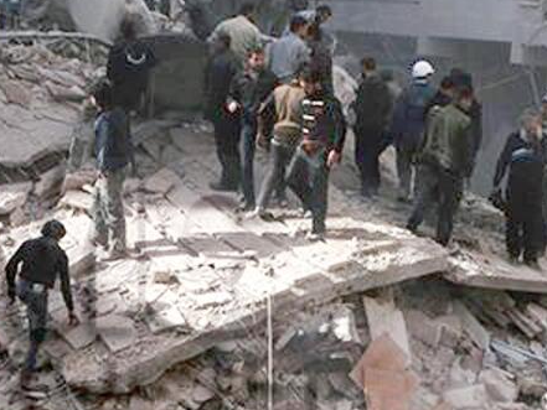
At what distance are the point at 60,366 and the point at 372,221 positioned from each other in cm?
380

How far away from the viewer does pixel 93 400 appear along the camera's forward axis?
9324mm

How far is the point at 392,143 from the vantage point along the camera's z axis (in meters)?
13.7

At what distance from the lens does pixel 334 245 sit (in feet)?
36.6

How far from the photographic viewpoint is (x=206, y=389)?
9626 mm

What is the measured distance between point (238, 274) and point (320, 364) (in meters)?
1.01

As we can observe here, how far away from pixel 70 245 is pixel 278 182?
2.14 meters

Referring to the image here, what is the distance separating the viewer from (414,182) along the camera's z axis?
13.1 m

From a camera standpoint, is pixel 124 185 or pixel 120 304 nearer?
pixel 120 304

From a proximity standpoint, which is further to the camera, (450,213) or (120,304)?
(450,213)

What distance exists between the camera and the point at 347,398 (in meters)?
10.1

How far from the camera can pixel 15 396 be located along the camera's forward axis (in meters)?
9.44

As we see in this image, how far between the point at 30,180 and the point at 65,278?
3153 millimetres

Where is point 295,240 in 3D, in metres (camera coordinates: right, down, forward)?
(0.19, 0.32, 11.32)

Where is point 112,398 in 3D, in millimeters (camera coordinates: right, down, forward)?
(-1185, 1431, 9330)

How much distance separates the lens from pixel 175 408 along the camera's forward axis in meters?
9.40

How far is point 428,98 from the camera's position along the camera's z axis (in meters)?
12.8

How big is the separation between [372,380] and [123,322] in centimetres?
202

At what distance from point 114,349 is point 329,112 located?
305cm

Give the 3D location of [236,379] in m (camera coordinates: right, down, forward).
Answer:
(-0.28, 1.34, 9.77)

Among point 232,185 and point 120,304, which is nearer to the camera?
point 120,304
